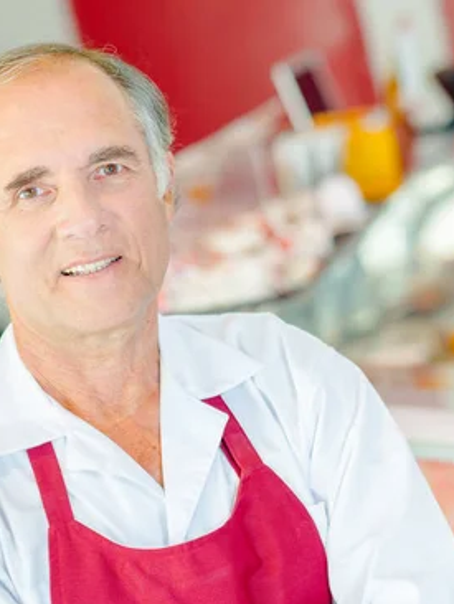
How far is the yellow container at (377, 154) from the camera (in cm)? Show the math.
Endpoints: (362, 113), (384, 200)
True size ≈ 27.9 cm
Size in pixels = √((384 - 362)² + (200 - 113)²) = 90 px
Focal length ≈ 1140 px
Depth = focal length × true size / size in pixels = 1140 × 27.9 / 90 = 353.4 cm
